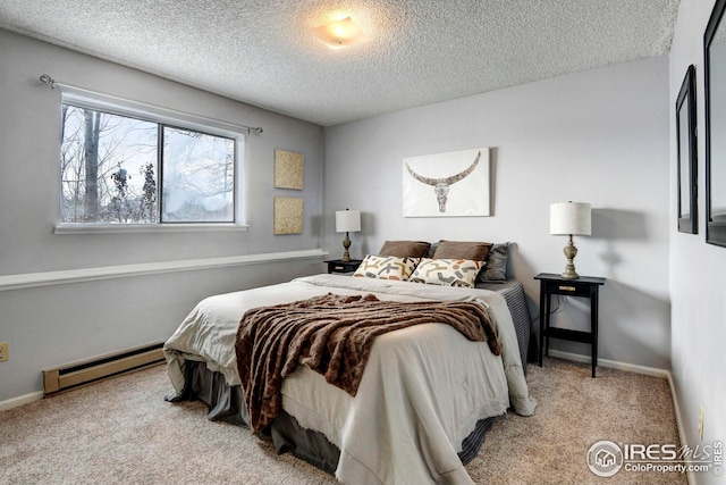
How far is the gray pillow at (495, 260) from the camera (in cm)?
341.0
